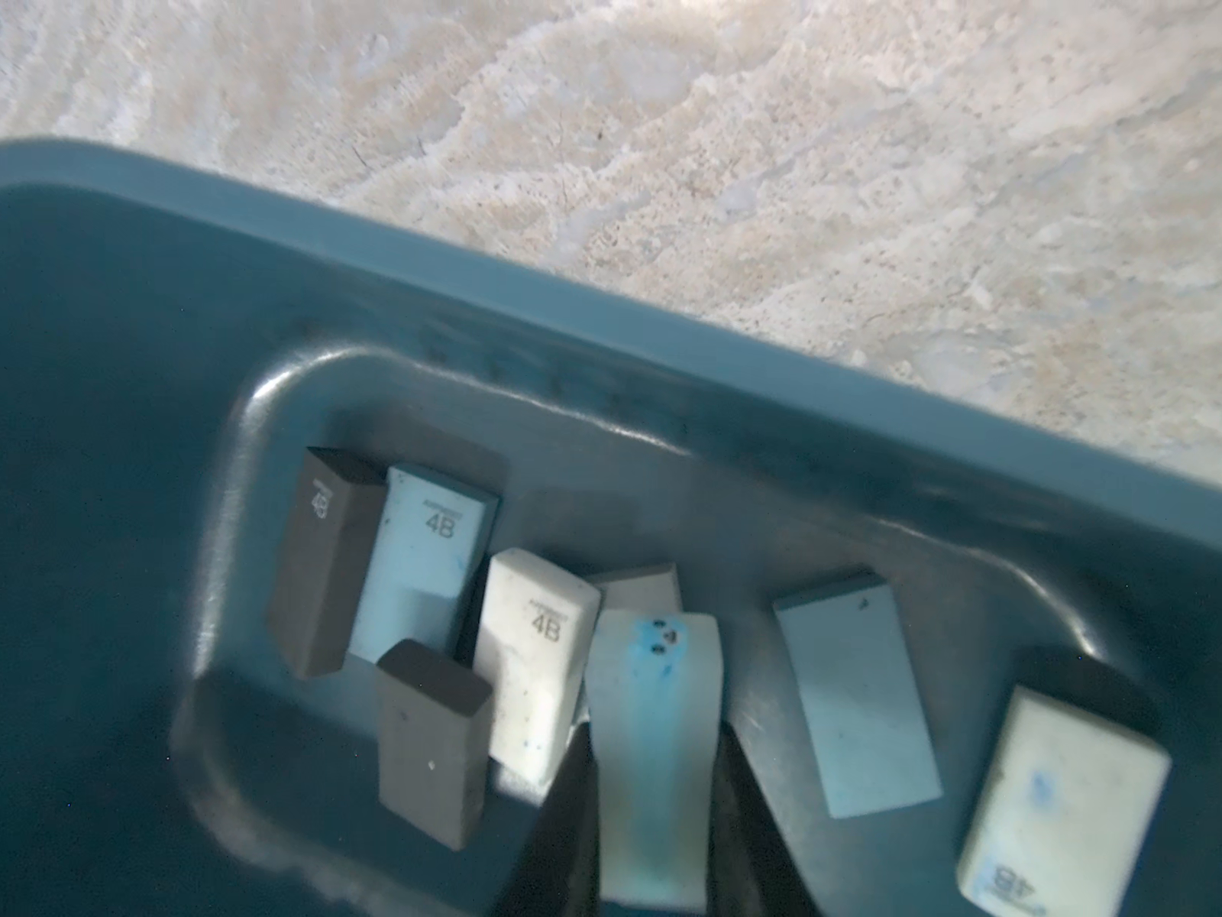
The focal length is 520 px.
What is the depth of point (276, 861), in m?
0.137
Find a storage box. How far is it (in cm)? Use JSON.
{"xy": [116, 317], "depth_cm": 9.4}
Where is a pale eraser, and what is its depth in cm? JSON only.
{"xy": [654, 802], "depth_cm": 8.1}
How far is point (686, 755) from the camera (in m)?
0.081
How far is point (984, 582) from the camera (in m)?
0.113
